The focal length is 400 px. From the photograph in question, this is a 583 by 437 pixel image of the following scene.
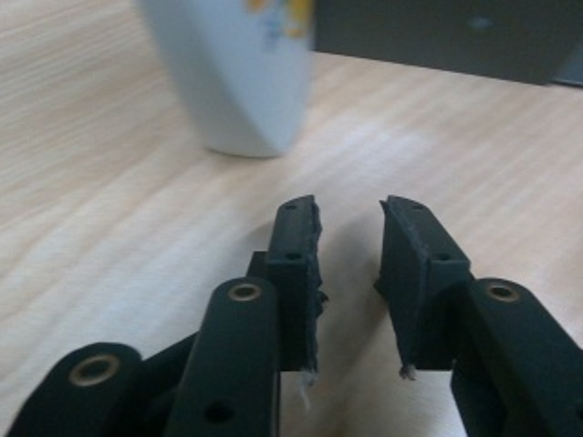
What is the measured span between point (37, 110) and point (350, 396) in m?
0.138

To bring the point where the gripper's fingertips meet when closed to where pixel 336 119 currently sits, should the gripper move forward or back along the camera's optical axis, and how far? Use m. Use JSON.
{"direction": "forward", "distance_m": 0.022}

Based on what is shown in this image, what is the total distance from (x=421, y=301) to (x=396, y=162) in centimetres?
6.2

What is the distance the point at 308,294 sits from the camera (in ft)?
0.245

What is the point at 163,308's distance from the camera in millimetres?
110

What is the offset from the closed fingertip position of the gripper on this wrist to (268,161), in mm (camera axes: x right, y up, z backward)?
(-23, 20, -16)

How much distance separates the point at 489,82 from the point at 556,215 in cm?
5.3

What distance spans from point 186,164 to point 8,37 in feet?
0.310

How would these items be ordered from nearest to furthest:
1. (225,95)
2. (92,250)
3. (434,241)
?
(434,241) < (225,95) < (92,250)

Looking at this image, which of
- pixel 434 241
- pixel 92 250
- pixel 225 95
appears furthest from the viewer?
pixel 92 250

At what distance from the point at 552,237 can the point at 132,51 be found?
157mm

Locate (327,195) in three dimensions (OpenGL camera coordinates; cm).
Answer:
(1.1, 0.7, -12.1)

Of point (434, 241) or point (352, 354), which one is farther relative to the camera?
point (352, 354)

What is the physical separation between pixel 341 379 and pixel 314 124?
0.261ft

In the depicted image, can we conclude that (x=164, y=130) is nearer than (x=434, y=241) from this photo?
No

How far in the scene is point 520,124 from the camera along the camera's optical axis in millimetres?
129

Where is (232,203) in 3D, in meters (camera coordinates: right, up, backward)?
(-0.018, 0.005, -0.122)

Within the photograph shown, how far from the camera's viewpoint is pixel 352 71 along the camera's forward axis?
0.141m

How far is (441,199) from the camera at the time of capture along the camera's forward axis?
0.119 m

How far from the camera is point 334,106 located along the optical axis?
0.443ft

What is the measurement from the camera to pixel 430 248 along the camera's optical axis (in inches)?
2.90

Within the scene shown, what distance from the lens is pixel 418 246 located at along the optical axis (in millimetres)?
75

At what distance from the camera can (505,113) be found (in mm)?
131

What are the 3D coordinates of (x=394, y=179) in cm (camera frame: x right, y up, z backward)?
(3.2, 1.2, -12.2)

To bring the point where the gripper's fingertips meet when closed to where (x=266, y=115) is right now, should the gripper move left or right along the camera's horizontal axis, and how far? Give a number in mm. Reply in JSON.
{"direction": "left", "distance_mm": 23}

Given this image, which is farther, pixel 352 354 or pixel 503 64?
pixel 503 64

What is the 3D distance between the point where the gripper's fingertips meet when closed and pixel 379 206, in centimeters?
1.4
